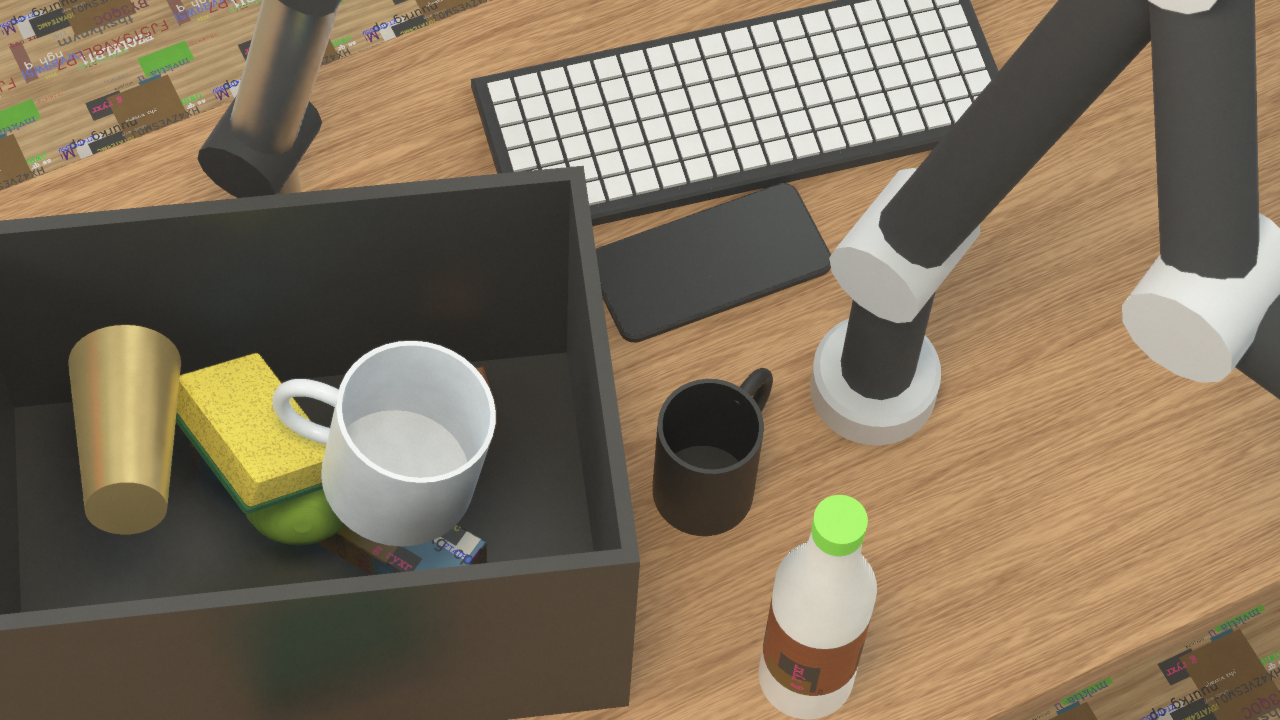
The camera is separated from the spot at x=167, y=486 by 1.63 m.
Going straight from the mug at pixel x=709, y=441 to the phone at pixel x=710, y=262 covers 0.14 m.
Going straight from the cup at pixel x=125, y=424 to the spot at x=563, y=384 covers 0.35 m.
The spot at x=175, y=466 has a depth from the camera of 1.85 m.
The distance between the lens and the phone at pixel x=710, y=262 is 1.93 m.
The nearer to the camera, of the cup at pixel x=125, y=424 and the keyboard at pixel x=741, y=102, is the cup.
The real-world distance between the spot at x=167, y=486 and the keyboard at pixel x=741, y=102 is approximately 0.55 m.
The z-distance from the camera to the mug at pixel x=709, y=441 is 1.86 m.
